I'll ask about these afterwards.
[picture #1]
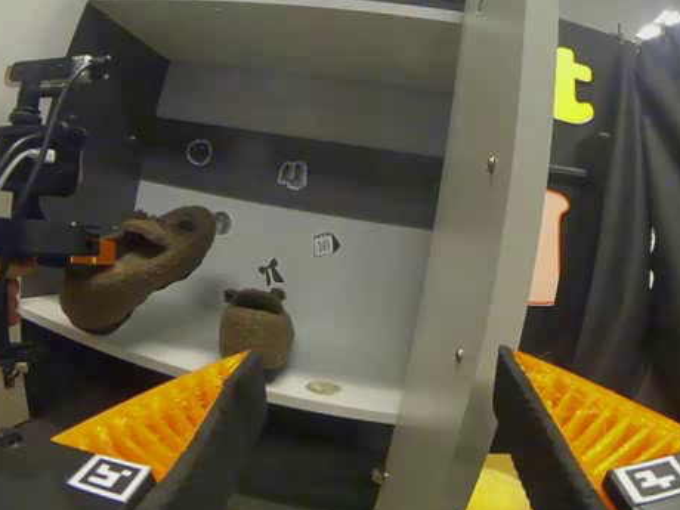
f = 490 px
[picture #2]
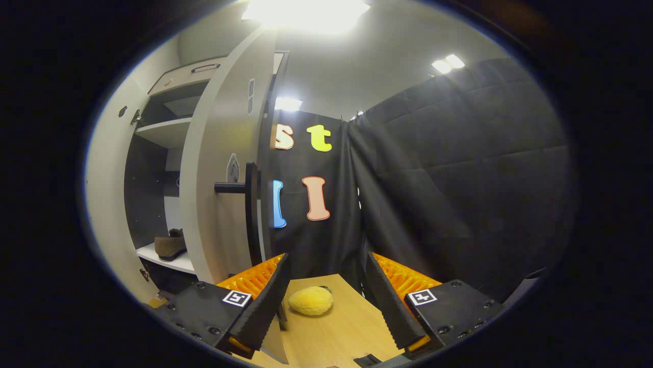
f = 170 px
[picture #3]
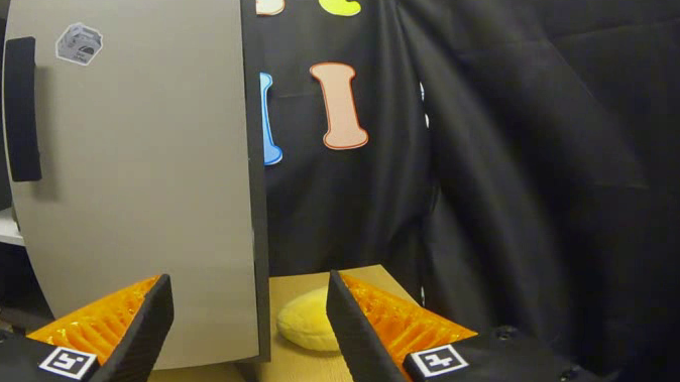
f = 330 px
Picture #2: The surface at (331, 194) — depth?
114.4cm

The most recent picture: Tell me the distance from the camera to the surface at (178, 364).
33.7cm

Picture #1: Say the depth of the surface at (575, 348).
106.4cm

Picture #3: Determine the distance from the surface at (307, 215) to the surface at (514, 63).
81.9cm

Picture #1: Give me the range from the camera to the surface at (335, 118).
74.3cm

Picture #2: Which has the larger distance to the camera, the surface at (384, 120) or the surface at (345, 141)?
the surface at (345, 141)

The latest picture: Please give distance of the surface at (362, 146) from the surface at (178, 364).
89.8cm

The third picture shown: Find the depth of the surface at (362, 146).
107.3cm

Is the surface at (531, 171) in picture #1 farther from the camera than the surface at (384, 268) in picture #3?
no

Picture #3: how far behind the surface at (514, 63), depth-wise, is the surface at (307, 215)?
29.1cm

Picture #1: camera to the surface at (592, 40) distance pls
122.2cm

